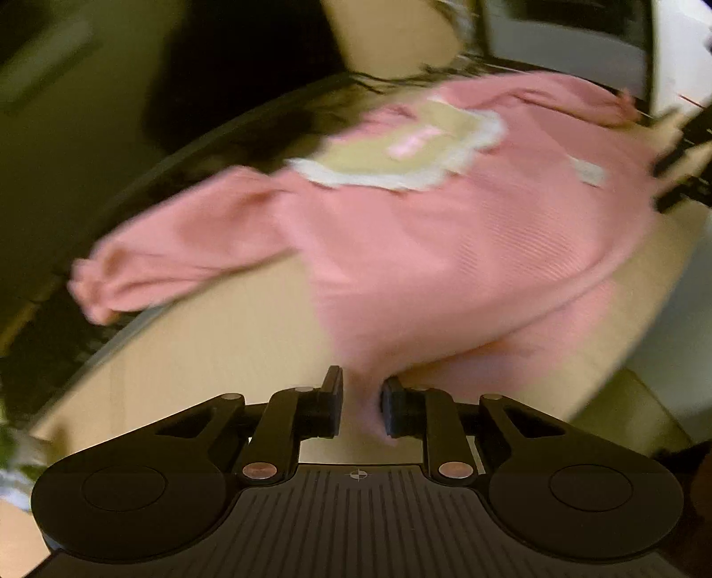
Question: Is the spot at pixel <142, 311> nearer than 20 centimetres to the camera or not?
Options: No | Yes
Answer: No

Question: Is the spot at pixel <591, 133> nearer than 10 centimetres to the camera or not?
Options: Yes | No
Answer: No

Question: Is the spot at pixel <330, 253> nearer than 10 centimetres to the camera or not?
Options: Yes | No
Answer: No

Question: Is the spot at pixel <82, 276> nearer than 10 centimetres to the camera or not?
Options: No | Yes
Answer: No

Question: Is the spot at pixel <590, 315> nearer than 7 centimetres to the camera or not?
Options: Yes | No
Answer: No

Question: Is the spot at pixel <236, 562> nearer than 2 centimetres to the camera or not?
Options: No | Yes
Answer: No

